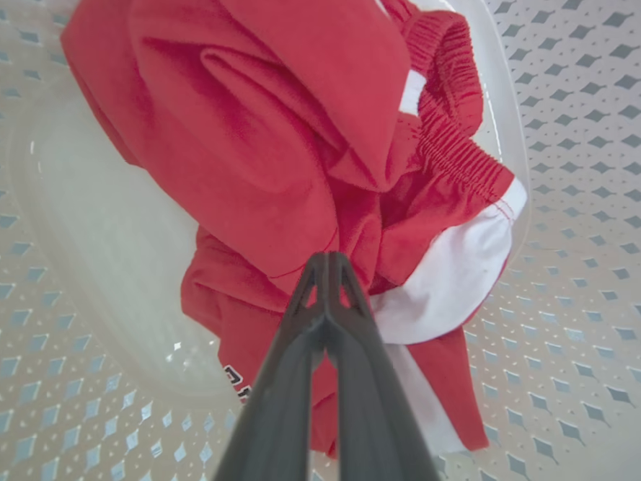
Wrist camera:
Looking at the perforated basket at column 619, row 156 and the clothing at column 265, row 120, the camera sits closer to the clothing.
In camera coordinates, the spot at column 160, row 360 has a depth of 17.4 cm.
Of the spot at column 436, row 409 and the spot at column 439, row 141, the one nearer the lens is the spot at column 436, row 409.
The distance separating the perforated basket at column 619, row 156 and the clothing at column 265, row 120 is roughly 14.8 cm.
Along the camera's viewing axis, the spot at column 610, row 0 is 12.4 cm out.
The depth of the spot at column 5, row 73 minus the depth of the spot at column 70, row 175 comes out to -2.3 cm.
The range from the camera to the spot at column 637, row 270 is 13.8 cm.
